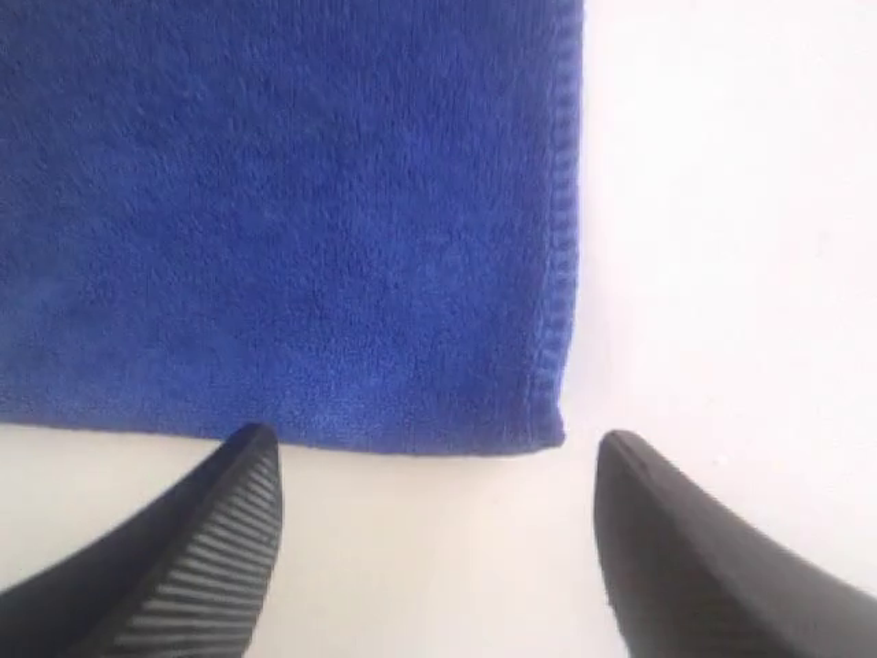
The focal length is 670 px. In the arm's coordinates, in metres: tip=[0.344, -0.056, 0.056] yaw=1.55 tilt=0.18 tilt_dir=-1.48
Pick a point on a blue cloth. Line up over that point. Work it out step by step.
Blue cloth: pixel (288, 213)
Going straight down, the gripper lands at: (472, 383)
Error right in the picture ≈ -0.042 m
Error up in the picture ≈ 0.038 m
Picture right, in the arm's axes = (cos(yaw), sin(yaw)) = (cos(1.55), sin(1.55)) = (0.021, 1.000)
Picture up, in the arm's axes = (-sin(yaw), cos(yaw)) = (-1.000, 0.021)
Move = error right × picture right + error up × picture up = -0.042 × (0.021, 1.000) + 0.038 × (-1.000, 0.021) = (-0.039, -0.041) m
New position = tip + move = (0.344, -0.056) + (-0.039, -0.041) = (0.305, -0.097) m
Length of the move = √((-0.039)² + (-0.041)²) = 0.057 m
Lined up to begin with (within 0.02 m)? 0.057 ≥ 0.02, so no
